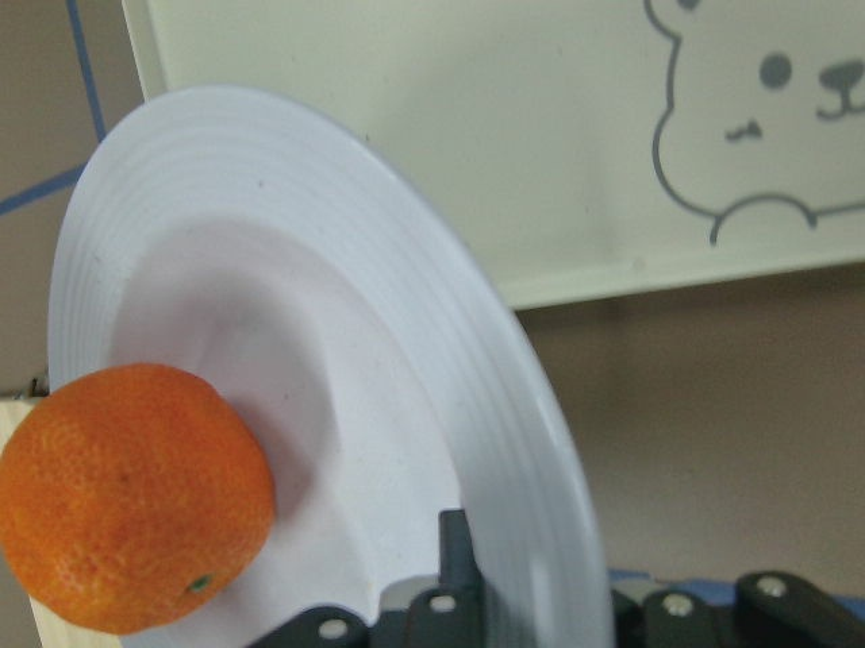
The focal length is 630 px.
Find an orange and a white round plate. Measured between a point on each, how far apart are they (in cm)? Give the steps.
Orange: at (137, 482), depth: about 15.6 cm
White round plate: at (241, 249), depth: about 15.8 cm
Difference across the image: about 6.4 cm
Depth difference = 15.8 - 15.6 = 0.2 cm
Total distance = sqrt(difference across the image^2 + depth difference^2) = sqrt(6.4^2 + 0.2^2) = 6.4 cm
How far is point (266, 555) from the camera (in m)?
0.207
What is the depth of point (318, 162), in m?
0.132
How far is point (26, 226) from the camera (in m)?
0.442
